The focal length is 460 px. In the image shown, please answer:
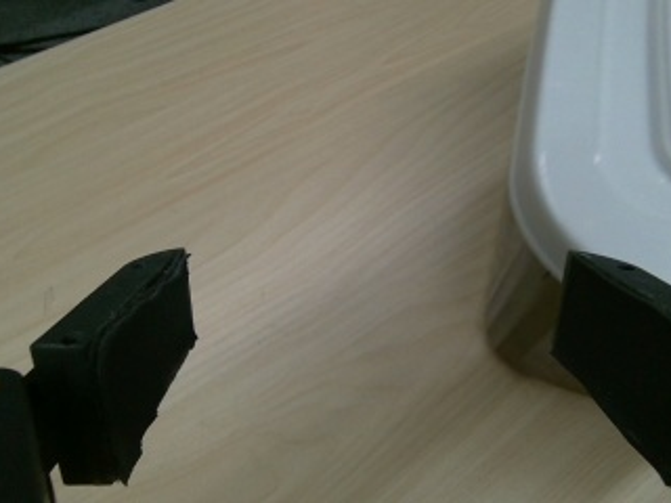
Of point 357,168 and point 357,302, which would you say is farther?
point 357,168

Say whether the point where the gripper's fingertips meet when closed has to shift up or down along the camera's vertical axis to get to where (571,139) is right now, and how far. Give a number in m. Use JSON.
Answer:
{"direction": "up", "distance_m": 0.041}

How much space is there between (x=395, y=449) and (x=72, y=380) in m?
0.18

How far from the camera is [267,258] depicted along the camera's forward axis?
262 millimetres

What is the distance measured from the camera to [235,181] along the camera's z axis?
290 millimetres

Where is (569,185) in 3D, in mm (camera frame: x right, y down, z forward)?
(65, -18, 127)

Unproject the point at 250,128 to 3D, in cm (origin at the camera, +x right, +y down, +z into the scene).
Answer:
(-5.8, -8.4, 31.2)

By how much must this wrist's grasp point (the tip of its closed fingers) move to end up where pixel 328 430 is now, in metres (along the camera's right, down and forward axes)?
(-0.013, 0.078, 0.103)

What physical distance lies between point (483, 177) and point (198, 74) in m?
0.22

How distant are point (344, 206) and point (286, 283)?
0.06 metres

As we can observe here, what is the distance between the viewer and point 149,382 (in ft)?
0.26

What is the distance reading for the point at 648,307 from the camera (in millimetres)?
72

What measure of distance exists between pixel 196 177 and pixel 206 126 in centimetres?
4.4

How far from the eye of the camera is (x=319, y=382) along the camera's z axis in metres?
0.23

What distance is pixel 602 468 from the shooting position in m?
0.21

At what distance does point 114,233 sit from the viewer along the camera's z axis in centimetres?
27.3

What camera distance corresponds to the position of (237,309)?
24.8 centimetres

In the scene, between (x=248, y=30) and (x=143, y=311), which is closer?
(x=143, y=311)

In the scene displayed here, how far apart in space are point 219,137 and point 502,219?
0.629ft

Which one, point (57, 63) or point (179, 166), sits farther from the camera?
point (57, 63)

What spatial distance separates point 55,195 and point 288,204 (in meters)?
0.15

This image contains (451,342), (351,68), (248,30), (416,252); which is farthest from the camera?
(248,30)

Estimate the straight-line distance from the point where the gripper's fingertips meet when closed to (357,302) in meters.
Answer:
0.14

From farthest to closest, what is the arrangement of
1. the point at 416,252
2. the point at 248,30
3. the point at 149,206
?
the point at 248,30, the point at 149,206, the point at 416,252

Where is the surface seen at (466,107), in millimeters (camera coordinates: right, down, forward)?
(91, -100, 318)

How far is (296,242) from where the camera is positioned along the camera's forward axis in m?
0.27

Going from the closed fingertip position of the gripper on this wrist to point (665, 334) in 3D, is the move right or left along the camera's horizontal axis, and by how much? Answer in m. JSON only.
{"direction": "right", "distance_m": 0.041}
